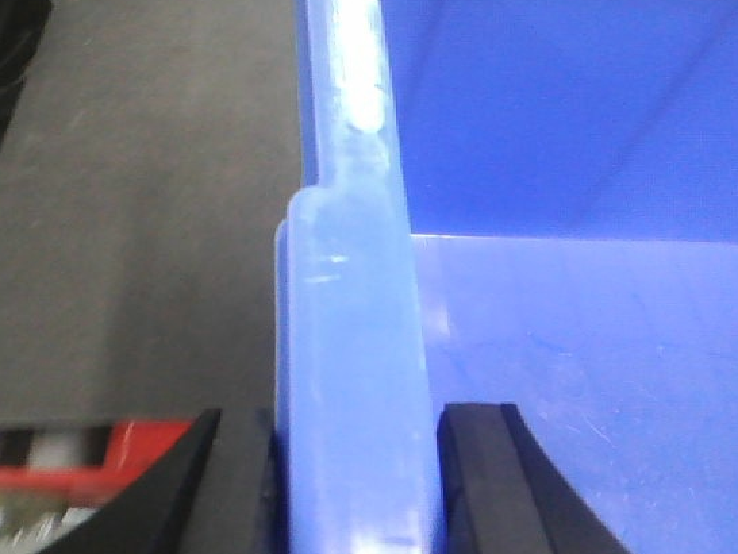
distance from camera to the grey belt at (149,202)? No need to be exact.
22 inches.
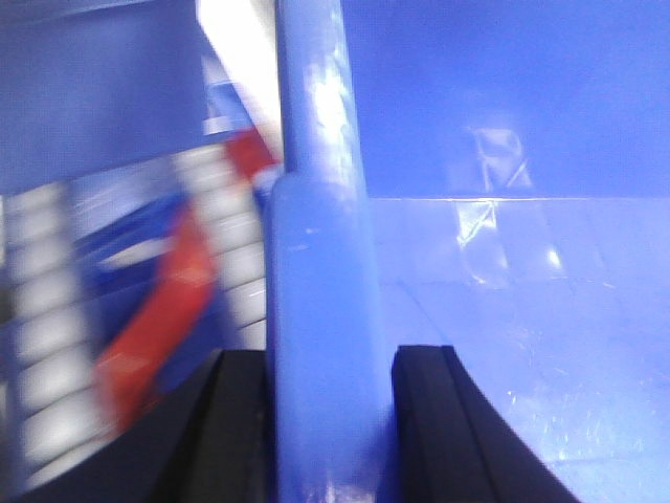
distance from camera to point (341,95)? No need to be exact.
4 inches.
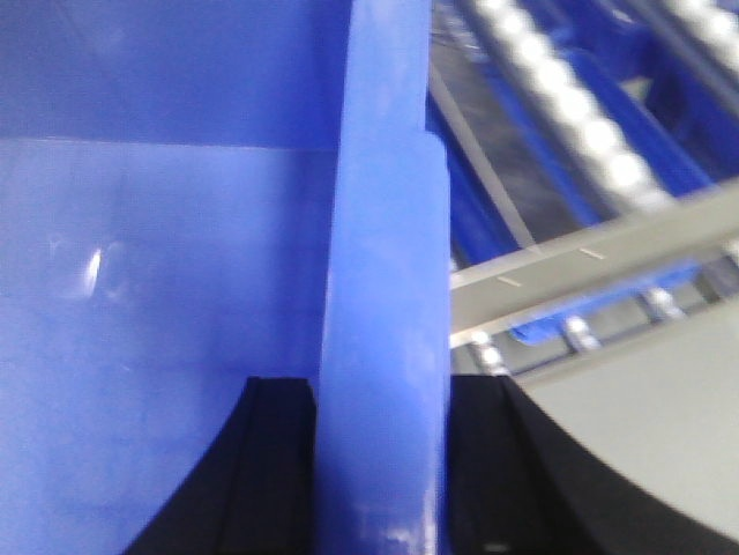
distance from camera to point (159,474)? No need to be exact.
10 inches.
